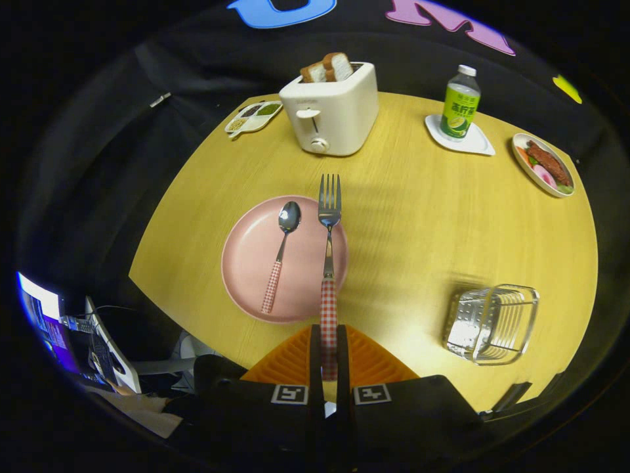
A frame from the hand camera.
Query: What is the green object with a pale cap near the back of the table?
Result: A drink bottle
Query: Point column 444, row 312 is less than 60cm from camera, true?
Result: yes
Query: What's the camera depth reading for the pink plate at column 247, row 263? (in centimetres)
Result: 34
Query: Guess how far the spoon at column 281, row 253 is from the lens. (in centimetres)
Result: 33
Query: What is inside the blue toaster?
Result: The toaster is white; it holds bread.
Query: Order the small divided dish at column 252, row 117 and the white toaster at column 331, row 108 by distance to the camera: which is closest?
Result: white toaster
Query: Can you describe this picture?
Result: A gripper holds a fork with a checkered handle over a wooden table set with a pink plate and spoon, a toaster, a bottle, a wire basket and some dishes of food.
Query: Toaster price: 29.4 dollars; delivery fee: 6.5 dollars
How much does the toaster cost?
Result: 29.4 dollars
